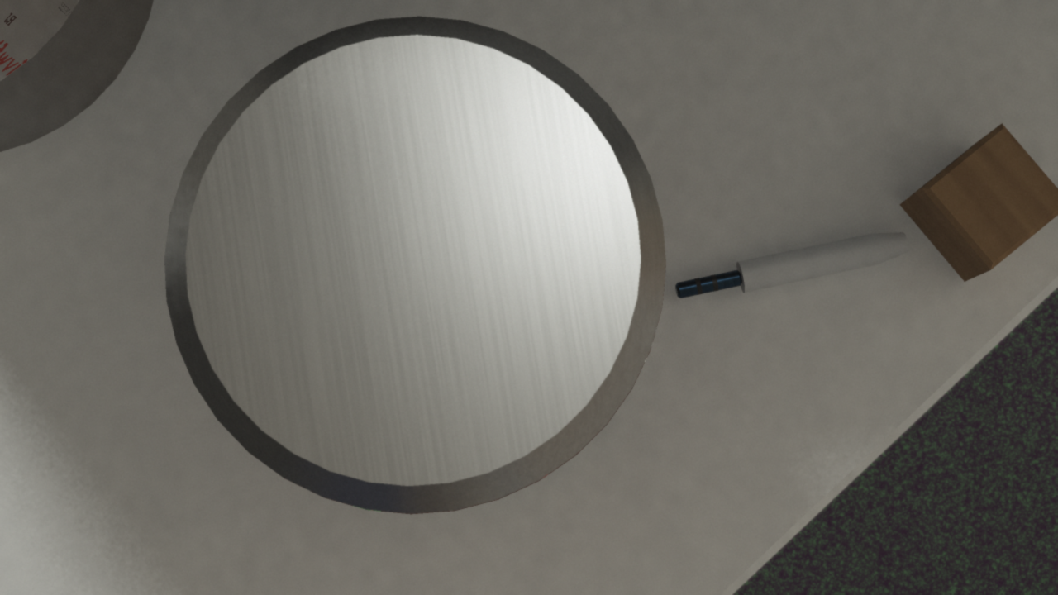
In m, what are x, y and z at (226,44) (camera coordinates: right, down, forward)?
(-0.066, -0.055, 0.344)

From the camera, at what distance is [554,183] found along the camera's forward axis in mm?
229

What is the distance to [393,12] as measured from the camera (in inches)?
13.58

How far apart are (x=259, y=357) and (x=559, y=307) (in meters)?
0.044

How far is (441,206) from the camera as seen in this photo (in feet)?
0.750

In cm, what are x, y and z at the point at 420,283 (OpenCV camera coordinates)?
(-1.6, -0.2, 22.7)

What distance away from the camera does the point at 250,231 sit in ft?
0.749

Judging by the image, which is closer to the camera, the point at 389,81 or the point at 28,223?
the point at 389,81

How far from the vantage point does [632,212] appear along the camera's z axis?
8.99 inches

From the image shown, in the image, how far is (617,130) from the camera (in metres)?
0.232

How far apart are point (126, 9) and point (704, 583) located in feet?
0.561

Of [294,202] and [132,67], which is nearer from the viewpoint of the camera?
[294,202]

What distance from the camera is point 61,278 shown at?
1.111 ft

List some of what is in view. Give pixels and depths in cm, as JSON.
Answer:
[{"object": "block", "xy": [984, 204], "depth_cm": 31.8}]

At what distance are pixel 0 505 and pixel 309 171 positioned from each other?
14.5 centimetres

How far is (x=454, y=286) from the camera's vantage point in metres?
0.227
